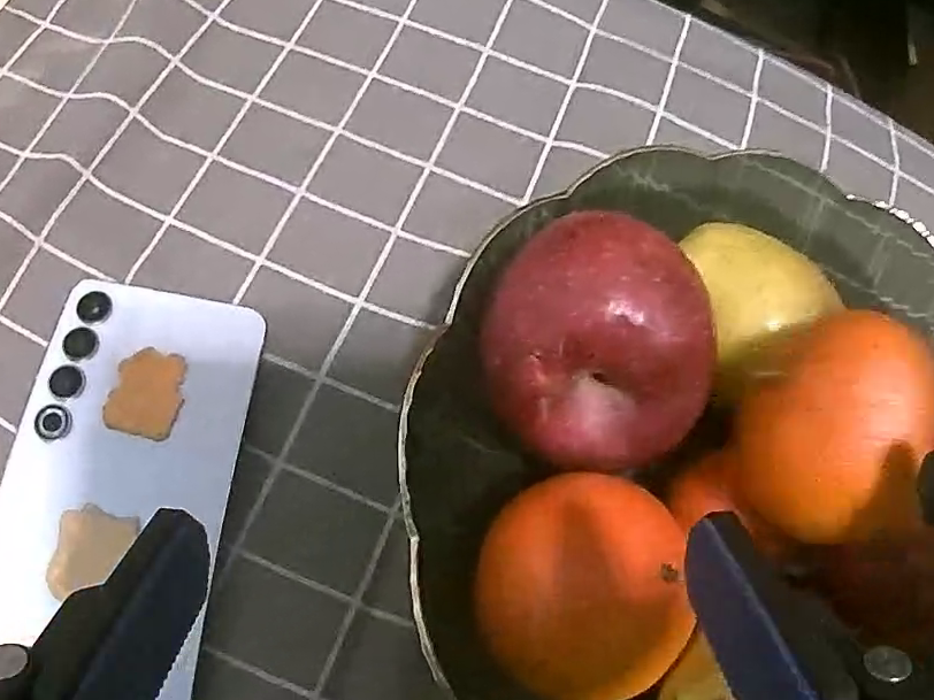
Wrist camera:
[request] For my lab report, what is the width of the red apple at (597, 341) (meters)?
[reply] 0.064
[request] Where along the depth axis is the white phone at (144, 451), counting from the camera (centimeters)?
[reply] 20.4
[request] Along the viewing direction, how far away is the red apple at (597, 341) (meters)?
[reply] 0.177
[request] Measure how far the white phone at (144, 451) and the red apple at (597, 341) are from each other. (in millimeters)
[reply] 139
